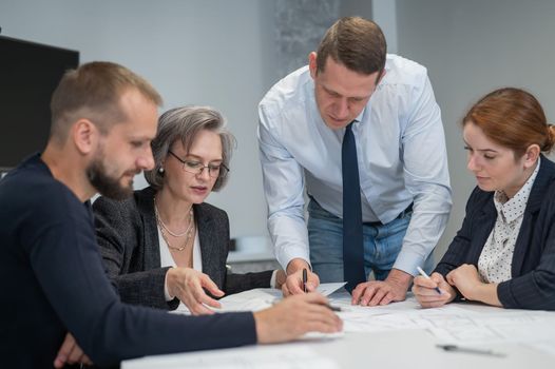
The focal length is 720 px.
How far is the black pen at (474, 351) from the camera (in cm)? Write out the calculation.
Edges: (436, 346), (503, 354)
True size parallel to the image plane ≈ 12.7 cm
Size in the image = √((503 - 436)² + (354 - 346)²) = 67 px
Distance from the camera = focal length × true size / size in the image = 720 × 12.7 / 67 = 136.5 cm
